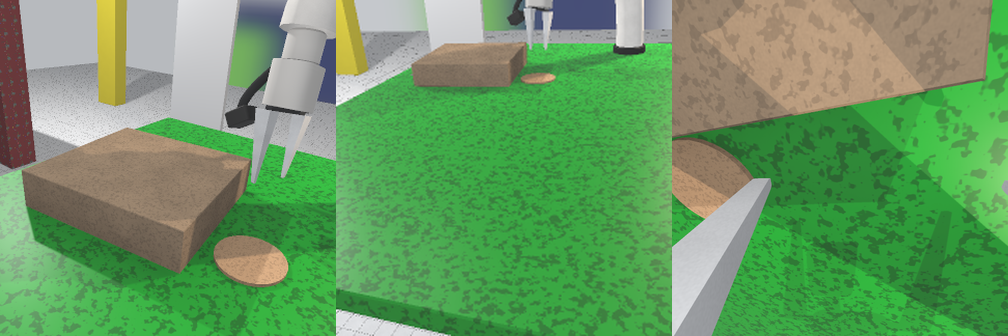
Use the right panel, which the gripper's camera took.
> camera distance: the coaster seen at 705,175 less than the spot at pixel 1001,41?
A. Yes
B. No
B
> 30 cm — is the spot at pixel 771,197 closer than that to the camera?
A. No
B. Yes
B
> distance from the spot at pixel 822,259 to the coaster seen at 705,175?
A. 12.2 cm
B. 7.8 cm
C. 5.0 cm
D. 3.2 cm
A
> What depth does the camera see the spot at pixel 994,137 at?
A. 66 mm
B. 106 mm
B
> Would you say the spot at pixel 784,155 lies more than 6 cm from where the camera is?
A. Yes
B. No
A
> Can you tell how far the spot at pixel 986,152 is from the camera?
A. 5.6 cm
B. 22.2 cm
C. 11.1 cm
C
